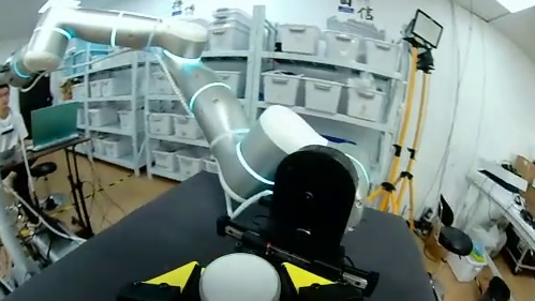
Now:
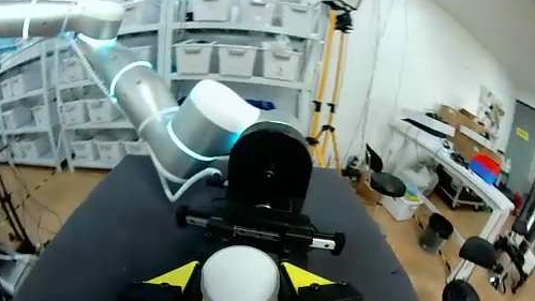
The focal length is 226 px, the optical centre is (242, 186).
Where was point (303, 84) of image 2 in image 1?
[386, 125]
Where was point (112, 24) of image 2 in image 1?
[195, 44]
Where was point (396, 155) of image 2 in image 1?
[469, 210]
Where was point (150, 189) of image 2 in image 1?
[212, 203]
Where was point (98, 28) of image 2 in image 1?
[182, 47]
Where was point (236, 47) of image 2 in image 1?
[322, 82]
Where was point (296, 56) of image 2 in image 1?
[380, 95]
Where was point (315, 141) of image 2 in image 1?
[392, 188]
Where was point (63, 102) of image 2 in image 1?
[151, 112]
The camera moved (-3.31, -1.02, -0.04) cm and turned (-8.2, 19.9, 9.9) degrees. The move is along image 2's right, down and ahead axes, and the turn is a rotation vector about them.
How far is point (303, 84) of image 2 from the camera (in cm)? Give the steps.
In image 1: (386, 125)
Lens distortion: too large to triangulate
Depth by eye ≈ 157.4 cm
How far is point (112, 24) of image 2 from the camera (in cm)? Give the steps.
In image 1: (195, 44)
Lens distortion: too large to triangulate
Depth by eye ≈ 33.7 cm
